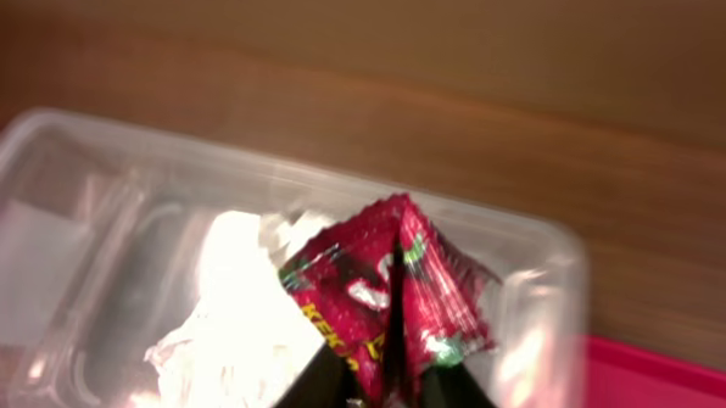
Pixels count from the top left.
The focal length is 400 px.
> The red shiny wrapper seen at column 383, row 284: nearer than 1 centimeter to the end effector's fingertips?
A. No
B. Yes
A
